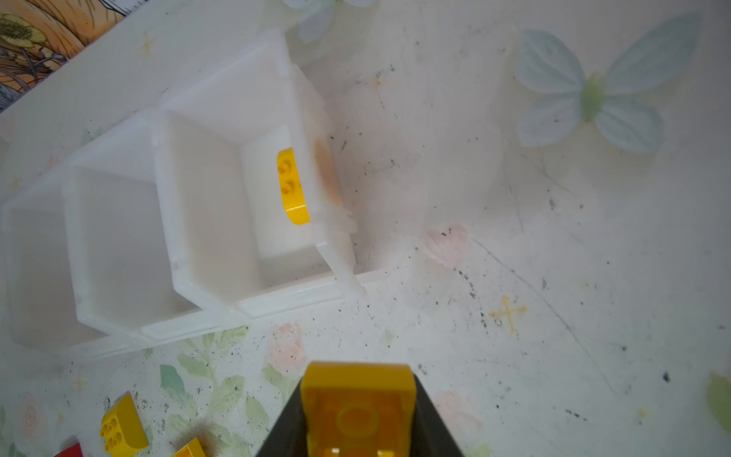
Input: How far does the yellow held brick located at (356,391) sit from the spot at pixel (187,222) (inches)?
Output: 7.2 inches
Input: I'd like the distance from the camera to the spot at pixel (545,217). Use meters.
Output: 0.187 meters
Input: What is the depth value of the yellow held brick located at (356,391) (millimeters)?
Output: 68 millimeters
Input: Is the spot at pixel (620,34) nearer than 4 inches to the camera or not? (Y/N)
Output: N
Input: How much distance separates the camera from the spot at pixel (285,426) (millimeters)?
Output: 68 millimeters
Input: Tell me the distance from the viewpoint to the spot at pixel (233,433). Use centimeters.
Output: 26.9 centimeters
